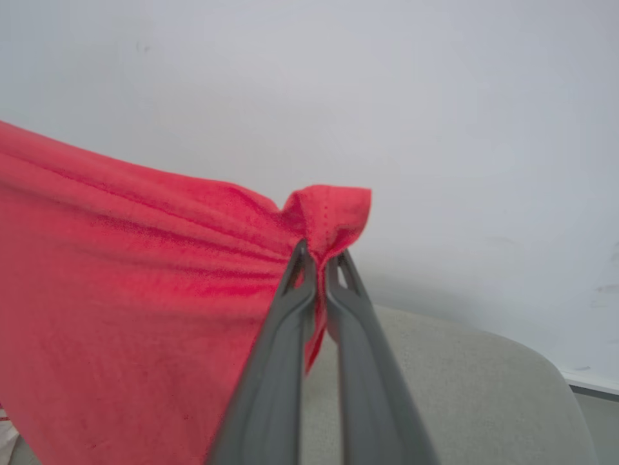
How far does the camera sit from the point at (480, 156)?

about 0.399 metres

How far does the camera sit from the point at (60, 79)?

about 0.444 metres

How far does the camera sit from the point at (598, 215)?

about 0.421 metres

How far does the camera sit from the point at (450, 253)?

about 0.522 metres

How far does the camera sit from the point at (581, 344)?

about 0.619 metres

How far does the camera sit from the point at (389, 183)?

about 0.452 metres

